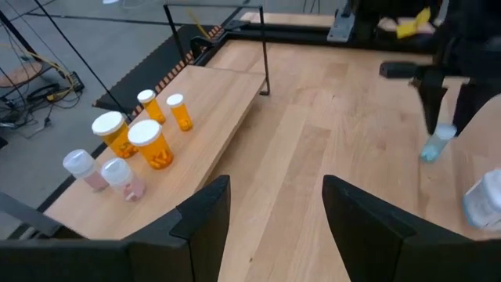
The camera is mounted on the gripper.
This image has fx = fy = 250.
[INFO] gripper advance needed to reach the small bottle @ x=81, y=164 (centimeters): 21.1
[INFO] sideways move to the tiny pale blue medicine bottle @ x=446, y=130 (centimeters): 25.2 to the right
[INFO] fingertip move to the white bottle @ x=482, y=197 (centimeters): 26.1 to the right / 10.5 down / 16.2 forward
[INFO] the tiny pale blue medicine bottle @ x=446, y=130 along-axis offset from the jaw tips (centimeters): 23.0
[INFO] the small bottle @ x=81, y=164 lateral side relative to the gripper: left
